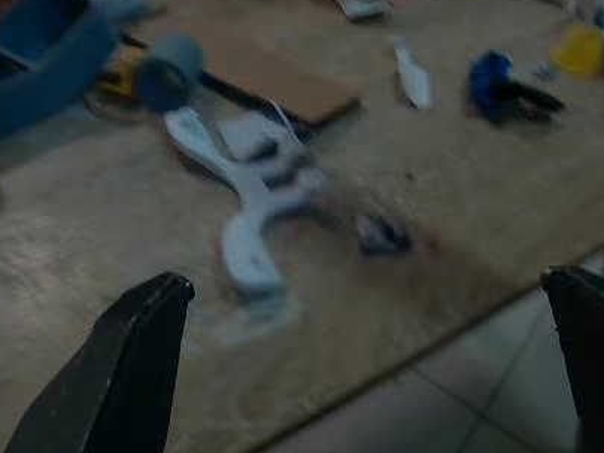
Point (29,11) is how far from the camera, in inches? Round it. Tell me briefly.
Its depth is about 11 inches.
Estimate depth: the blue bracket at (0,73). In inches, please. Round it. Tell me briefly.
Depth: 11 inches.
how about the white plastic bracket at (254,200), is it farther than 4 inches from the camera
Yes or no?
Yes
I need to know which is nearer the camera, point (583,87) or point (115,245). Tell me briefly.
Point (115,245).
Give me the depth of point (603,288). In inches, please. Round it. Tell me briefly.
4 inches, roughly.
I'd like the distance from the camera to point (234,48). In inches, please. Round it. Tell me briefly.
It's about 13 inches away.
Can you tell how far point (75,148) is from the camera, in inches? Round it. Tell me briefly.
10 inches, roughly.
